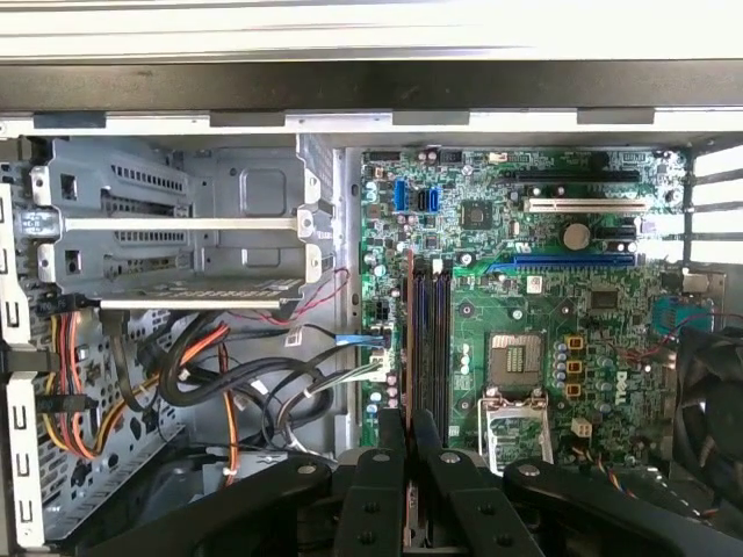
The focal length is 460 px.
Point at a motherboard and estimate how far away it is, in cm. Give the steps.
Pixel: (523, 296)
Edges: (363, 310), (711, 310)
Size in pixels = 711 - 363 = 348 px
Physical size ≈ 23.8 cm
Distance from the camera = focal length * physical size / size in pixels = 460 * 23.8 / 348 = 31.5 cm
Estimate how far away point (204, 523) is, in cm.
8.5
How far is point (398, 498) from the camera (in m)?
0.090
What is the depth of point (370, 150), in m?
0.342
